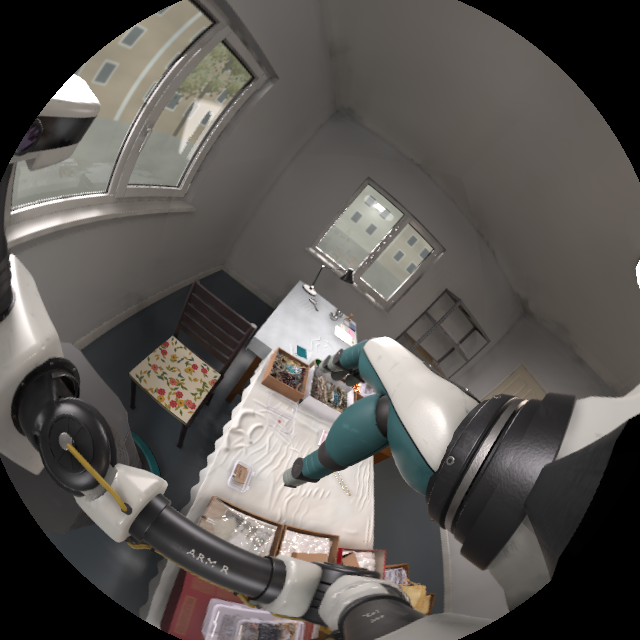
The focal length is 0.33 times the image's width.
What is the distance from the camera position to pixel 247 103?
0.838 meters

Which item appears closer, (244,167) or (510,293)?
(244,167)

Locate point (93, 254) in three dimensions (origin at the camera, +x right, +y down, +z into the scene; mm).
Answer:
(-1242, -359, 622)

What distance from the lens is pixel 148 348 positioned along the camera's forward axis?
1252 mm

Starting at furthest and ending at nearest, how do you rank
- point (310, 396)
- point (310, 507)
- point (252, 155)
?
point (252, 155)
point (310, 396)
point (310, 507)

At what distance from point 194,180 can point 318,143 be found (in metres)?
1.624

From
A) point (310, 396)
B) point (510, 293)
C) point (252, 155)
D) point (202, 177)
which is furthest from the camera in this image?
point (510, 293)

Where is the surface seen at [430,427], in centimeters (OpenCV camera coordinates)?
(3.9, 3.8, 6.1)

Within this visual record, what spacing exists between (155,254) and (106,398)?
4.643 feet

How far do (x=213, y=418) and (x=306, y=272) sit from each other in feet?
6.564

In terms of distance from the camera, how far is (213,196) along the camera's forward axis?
4.597ft

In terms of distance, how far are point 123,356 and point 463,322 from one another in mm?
3927

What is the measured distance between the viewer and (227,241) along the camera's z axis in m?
2.312

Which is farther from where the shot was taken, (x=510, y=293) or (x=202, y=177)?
(x=510, y=293)

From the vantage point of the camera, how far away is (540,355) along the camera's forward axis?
1763 millimetres

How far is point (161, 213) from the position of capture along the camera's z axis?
993 millimetres

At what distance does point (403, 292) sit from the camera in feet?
8.776

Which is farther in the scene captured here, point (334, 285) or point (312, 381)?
point (334, 285)

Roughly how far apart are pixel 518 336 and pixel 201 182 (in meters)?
4.412

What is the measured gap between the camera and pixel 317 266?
2.597m

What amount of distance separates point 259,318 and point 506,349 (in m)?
3.793

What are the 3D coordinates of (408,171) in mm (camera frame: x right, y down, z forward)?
(1060, -1779, 1920)

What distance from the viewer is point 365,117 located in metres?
1.519
